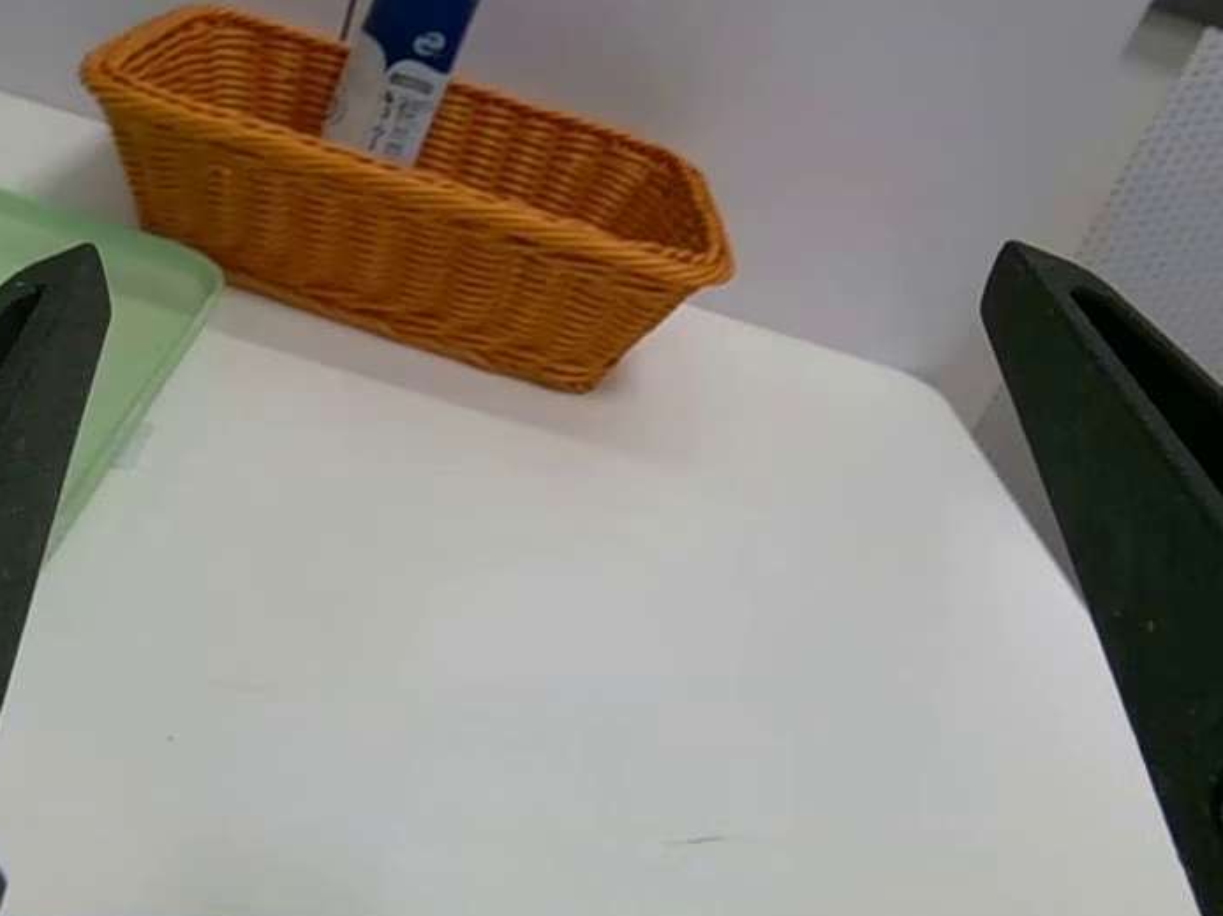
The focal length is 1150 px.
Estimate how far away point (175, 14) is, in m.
0.598
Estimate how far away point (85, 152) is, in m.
0.635
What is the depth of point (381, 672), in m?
0.331
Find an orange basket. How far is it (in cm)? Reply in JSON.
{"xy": [434, 233], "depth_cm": 48.9}
